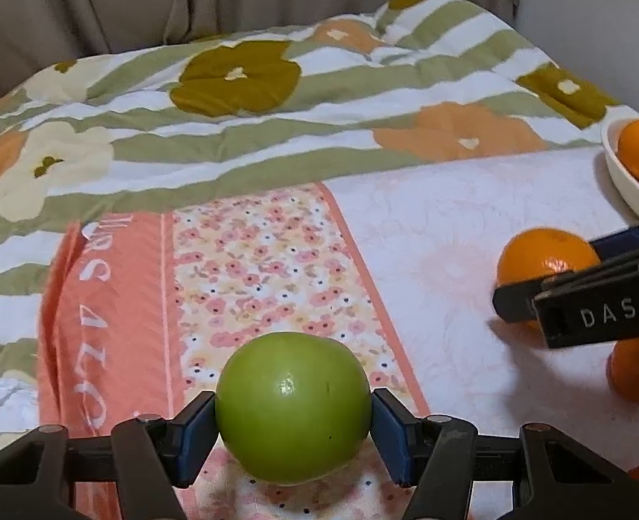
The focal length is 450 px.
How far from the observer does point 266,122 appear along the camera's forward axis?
0.741 m

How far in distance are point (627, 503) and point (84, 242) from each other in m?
0.321

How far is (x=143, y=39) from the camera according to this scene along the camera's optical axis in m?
1.008

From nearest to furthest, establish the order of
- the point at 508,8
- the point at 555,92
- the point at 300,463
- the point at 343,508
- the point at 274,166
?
the point at 300,463 → the point at 343,508 → the point at 274,166 → the point at 555,92 → the point at 508,8

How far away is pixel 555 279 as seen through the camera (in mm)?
154

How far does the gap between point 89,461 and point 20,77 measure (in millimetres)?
1374

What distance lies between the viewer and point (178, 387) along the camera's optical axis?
8.00 inches

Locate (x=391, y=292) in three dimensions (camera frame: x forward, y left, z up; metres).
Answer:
(0.243, -0.039, -0.017)

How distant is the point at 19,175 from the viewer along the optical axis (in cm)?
68.4

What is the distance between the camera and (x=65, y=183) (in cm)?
64.9

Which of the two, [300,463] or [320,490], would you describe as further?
[320,490]

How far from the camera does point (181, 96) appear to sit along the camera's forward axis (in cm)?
82.2

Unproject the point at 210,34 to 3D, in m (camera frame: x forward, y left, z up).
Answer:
(1.108, 0.288, 0.625)

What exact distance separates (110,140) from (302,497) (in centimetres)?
72.4

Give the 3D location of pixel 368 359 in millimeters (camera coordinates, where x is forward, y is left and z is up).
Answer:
(213, -24, -47)

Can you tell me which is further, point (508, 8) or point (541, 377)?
point (508, 8)

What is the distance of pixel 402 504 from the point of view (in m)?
0.162

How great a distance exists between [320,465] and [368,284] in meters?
0.134

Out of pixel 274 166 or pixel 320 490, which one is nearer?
pixel 320 490

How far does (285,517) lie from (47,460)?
0.115m

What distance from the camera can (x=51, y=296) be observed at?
0.217 metres

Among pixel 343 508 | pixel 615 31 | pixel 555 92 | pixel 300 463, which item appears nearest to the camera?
pixel 300 463

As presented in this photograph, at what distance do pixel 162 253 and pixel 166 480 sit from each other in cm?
21.3
